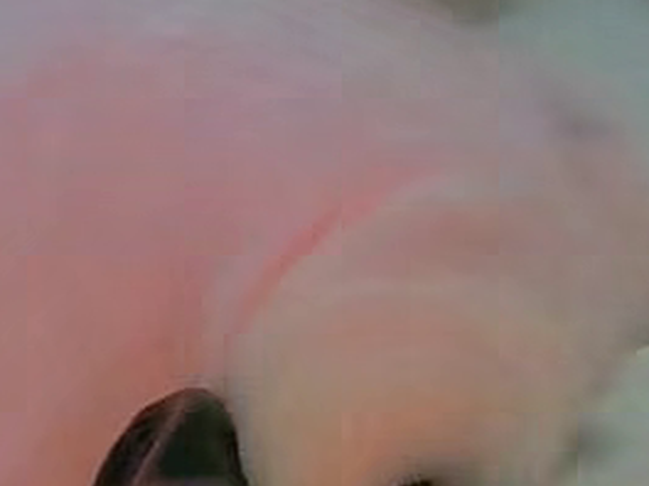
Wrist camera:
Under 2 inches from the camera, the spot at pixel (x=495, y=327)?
Nope
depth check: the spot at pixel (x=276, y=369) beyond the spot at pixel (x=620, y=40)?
Nope
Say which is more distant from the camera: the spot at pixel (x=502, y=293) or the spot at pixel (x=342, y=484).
The spot at pixel (x=502, y=293)
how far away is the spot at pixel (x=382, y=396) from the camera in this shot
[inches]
2.9 inches
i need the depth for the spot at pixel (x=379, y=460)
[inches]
2.7 inches
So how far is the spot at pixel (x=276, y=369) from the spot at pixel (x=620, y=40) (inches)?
33.8 inches
